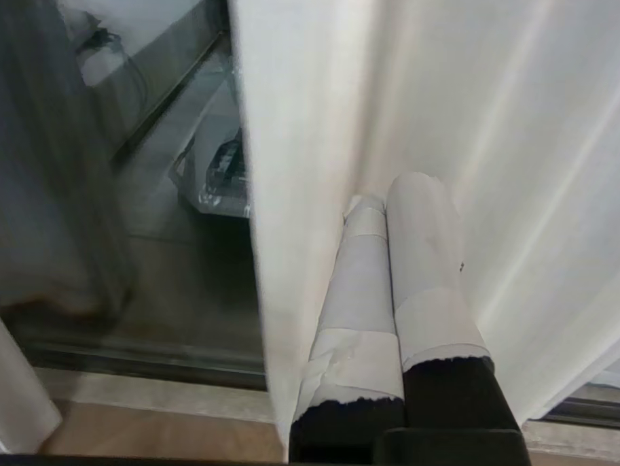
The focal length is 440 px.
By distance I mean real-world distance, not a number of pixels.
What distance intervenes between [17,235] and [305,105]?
780 millimetres

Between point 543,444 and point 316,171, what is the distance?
1085 mm

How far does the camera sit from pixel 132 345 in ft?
3.977

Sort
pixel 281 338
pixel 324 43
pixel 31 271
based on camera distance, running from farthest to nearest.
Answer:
pixel 31 271
pixel 281 338
pixel 324 43

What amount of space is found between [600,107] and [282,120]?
385 mm

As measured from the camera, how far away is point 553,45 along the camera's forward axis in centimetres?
47.1

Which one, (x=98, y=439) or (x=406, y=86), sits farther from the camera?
(x=98, y=439)

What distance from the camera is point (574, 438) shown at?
1.122 m

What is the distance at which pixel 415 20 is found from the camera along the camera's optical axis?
48.5 centimetres

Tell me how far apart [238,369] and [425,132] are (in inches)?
34.72

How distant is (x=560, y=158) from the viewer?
54.9 cm

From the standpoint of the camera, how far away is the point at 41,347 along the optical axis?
1254mm

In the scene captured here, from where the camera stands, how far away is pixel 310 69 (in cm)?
43.5

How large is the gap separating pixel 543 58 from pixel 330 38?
0.265 metres

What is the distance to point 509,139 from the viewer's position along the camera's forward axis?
0.555 metres

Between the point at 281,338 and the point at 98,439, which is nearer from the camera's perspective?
the point at 281,338

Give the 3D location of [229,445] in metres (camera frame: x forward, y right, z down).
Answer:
(1.106, -0.200, 0.534)

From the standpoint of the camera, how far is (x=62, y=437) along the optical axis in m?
1.130

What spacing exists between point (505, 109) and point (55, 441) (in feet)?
4.106

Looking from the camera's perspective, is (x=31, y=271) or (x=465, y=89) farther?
(x=31, y=271)

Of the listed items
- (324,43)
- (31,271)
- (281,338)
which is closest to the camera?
(324,43)

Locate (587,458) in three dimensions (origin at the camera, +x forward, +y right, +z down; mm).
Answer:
(1080, 741, 604)

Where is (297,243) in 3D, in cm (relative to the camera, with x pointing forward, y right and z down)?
(58.5, -1.4, 1.5)
